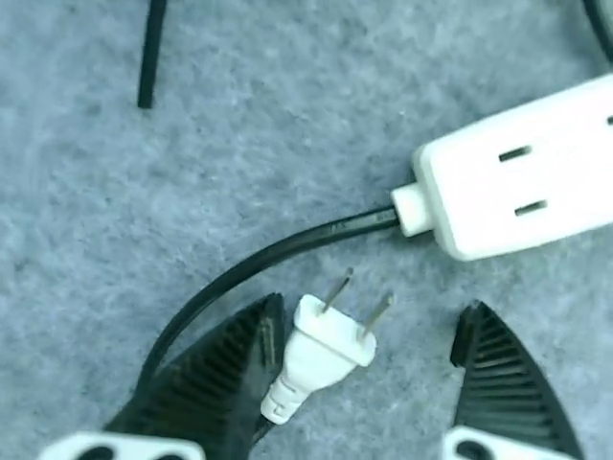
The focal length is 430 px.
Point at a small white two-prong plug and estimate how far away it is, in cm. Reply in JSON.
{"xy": [329, 344], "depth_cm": 11.5}
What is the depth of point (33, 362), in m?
0.131
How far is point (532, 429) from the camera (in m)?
0.079
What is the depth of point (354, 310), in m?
0.122
